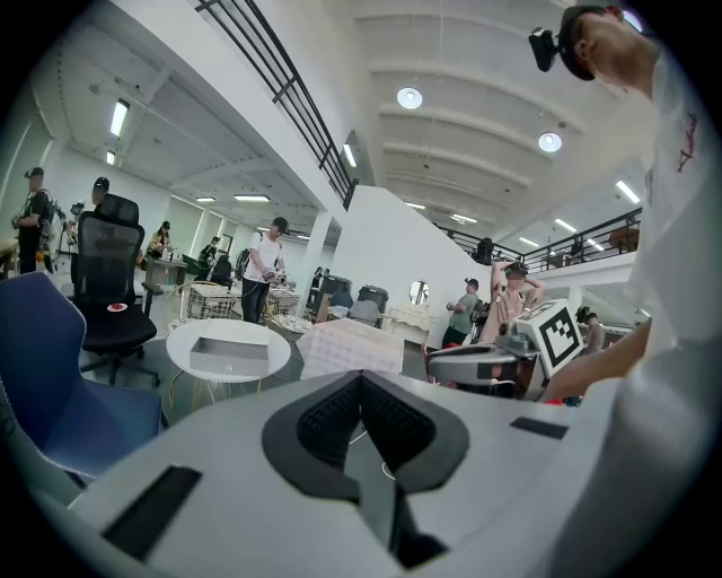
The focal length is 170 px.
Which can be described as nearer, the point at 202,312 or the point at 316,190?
the point at 202,312

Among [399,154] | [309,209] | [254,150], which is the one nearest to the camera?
[254,150]

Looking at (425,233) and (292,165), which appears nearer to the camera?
(292,165)

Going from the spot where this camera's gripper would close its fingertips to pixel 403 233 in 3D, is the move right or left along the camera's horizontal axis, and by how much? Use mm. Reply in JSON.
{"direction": "right", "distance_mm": 1044}

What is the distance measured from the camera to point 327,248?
6033 mm

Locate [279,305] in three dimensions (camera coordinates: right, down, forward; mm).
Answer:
(-1470, 316, 2926)

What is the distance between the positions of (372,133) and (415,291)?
482.1 centimetres

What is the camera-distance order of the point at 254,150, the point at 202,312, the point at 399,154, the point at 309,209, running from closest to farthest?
1. the point at 202,312
2. the point at 254,150
3. the point at 309,209
4. the point at 399,154

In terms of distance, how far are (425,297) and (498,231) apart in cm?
630.2

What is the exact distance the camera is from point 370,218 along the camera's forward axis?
13.582ft

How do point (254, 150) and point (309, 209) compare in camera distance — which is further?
point (309, 209)

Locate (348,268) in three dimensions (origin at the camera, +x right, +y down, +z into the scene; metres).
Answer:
(-0.293, -0.488, 4.134)

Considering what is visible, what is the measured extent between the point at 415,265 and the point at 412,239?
25.35 inches

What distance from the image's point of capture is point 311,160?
236.5 centimetres

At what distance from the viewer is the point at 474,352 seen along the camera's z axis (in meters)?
0.20

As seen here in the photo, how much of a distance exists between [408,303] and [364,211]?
255.2cm

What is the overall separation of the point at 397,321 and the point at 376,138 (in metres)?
5.53

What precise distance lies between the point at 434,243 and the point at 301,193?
3.29 metres

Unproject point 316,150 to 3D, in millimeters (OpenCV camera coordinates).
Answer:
(-819, -2588, 2647)

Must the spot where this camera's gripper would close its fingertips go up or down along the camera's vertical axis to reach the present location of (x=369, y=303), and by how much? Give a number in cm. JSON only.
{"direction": "down", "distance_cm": 21.8}

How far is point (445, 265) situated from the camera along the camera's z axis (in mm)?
3762

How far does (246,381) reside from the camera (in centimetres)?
41.9

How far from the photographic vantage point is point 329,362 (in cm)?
110.5

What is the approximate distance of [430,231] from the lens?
386.6cm

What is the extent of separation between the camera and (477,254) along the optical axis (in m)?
5.38

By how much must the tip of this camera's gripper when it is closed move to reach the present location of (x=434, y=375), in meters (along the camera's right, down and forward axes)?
(0.080, 0.050, 0.069)

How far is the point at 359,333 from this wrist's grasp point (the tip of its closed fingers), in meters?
1.24
